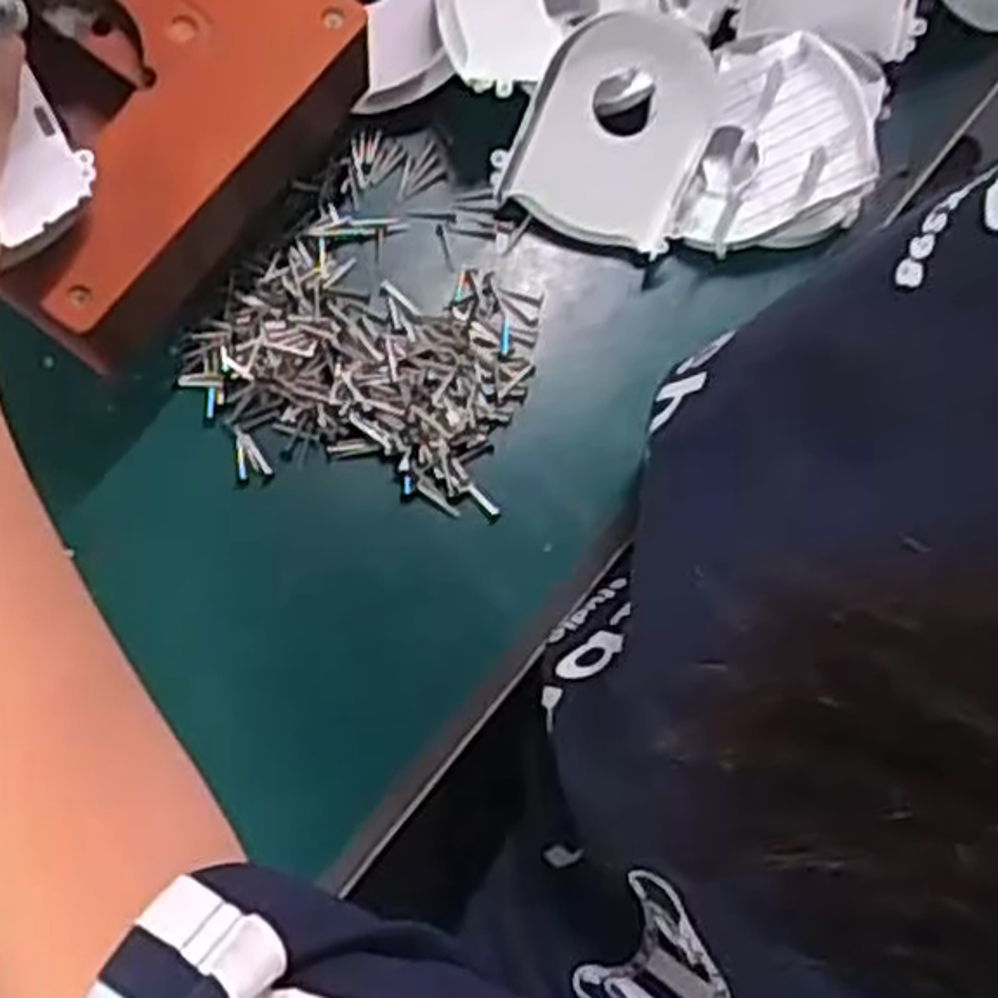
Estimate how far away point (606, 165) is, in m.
0.445
